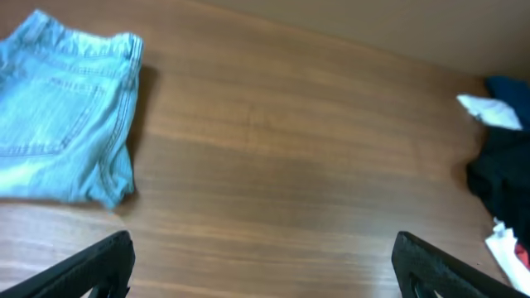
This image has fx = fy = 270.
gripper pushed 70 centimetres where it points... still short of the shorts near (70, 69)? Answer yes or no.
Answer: No
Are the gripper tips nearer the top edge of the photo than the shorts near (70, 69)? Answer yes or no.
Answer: No.
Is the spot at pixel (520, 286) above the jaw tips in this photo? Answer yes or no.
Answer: No.
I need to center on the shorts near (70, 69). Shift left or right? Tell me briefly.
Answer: To line up with the shorts near (70, 69), the gripper must shift left.
